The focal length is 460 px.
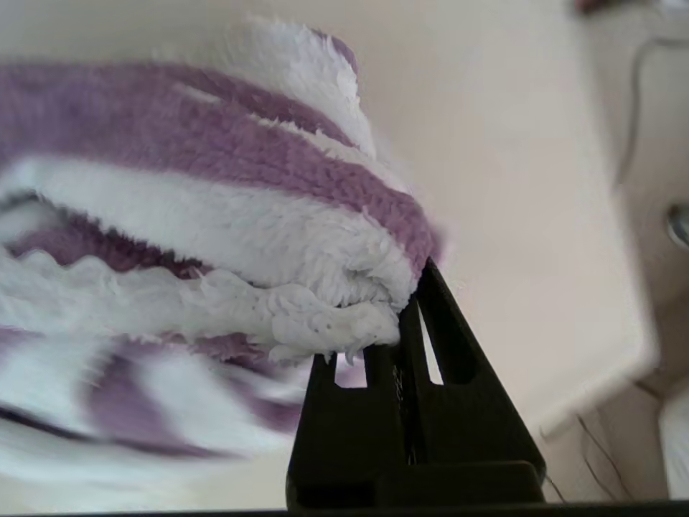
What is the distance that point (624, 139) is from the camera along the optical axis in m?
1.24

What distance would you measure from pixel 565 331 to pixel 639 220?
50.92 inches

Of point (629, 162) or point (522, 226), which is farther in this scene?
point (629, 162)

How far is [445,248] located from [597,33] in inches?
48.93

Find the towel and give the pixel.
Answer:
(209, 215)

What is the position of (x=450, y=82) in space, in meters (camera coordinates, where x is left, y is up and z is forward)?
(-0.045, 0.075, 0.196)

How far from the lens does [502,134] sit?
0.684 feet

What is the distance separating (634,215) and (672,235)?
166 mm

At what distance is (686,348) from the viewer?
119.4 cm

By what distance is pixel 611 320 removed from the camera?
250 mm

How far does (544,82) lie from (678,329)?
4.532 ft

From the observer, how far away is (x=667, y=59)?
3.992 ft

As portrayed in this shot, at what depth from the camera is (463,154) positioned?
20.6 centimetres

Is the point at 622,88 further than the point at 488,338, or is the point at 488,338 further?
the point at 622,88

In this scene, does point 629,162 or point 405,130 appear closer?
point 405,130

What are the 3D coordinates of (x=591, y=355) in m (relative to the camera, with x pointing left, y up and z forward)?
(-0.136, -0.054, 0.252)

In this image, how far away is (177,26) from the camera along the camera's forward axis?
6.42 inches

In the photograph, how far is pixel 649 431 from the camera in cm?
106.2
